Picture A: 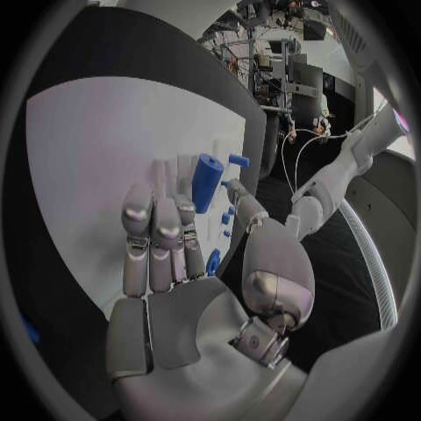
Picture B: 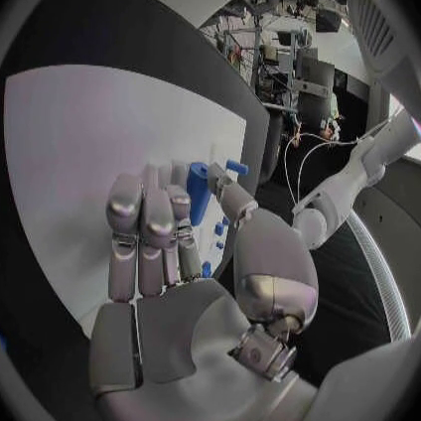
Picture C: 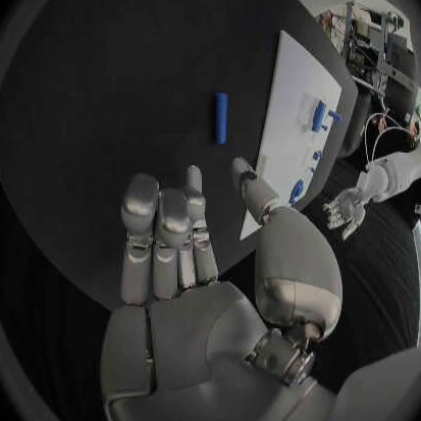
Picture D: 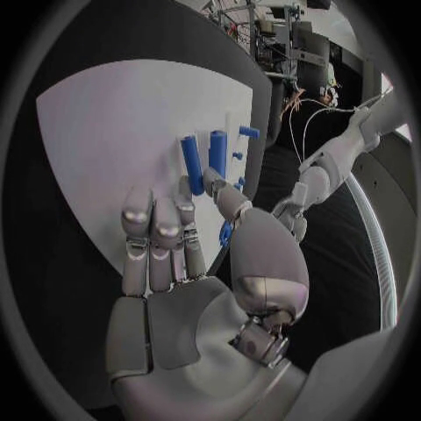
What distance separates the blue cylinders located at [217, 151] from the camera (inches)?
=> About 5.6 inches.
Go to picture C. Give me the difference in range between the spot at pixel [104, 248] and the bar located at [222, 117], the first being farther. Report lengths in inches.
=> About 1.1 inches.
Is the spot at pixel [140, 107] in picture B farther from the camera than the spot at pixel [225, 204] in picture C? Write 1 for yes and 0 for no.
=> 0
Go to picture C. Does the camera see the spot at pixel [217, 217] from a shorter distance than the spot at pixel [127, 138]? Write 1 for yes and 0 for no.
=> 0
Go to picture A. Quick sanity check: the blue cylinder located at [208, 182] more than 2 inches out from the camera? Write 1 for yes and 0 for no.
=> 1
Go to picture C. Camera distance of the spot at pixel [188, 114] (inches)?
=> About 5.6 inches.
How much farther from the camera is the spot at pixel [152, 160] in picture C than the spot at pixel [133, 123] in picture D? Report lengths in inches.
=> 3.1 inches.
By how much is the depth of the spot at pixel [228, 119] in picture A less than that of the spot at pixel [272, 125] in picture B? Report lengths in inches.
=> 38.1 inches.
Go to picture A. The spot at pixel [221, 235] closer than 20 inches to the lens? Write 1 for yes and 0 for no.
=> 1
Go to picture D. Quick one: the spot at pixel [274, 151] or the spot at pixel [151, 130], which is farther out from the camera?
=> The spot at pixel [274, 151].
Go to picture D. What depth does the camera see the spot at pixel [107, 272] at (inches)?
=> About 3.6 inches.
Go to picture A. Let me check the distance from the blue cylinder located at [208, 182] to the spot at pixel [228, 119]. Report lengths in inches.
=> About 5.5 inches.
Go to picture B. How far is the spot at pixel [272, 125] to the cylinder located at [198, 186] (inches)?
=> About 54.6 inches.
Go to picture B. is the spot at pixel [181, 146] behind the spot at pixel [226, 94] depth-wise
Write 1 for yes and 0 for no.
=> 0
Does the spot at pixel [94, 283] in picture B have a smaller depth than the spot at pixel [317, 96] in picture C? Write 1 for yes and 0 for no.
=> 1
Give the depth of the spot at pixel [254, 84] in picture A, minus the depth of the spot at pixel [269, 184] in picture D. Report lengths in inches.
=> -20.9 inches.
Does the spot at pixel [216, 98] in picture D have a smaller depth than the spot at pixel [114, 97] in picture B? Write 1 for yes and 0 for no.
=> 0
